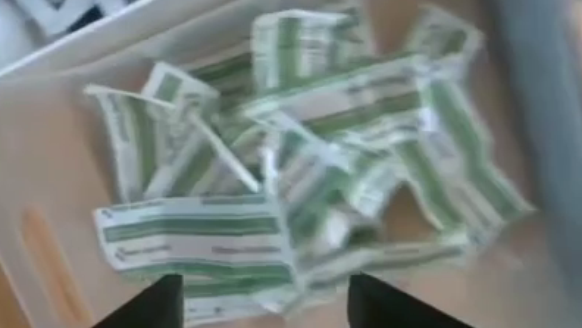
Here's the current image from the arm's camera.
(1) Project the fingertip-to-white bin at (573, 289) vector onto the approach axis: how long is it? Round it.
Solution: Approximately 7 cm.
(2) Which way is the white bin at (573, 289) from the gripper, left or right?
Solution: The white bin at (573, 289)? right.
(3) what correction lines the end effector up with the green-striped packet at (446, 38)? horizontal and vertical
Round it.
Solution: Just 7 cm to the right and 5 cm up.
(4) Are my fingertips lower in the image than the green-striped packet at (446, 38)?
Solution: Yes.
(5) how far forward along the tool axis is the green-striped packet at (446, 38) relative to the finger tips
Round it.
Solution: Looks like 9 cm.
